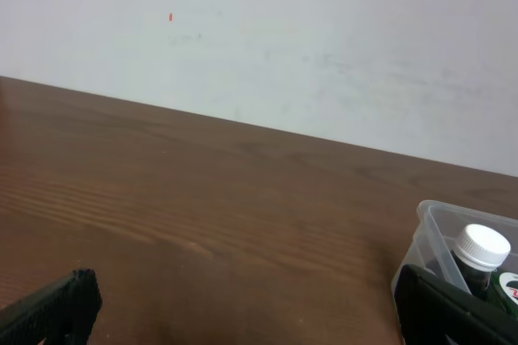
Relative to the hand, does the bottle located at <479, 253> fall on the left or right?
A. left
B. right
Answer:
B
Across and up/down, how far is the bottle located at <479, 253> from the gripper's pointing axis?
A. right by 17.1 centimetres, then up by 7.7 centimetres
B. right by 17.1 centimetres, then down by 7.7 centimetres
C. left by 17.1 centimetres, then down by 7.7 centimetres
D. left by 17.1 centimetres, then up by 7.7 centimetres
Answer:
B
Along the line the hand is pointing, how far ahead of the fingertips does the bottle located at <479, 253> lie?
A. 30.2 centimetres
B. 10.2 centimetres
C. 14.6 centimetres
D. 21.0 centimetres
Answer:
B
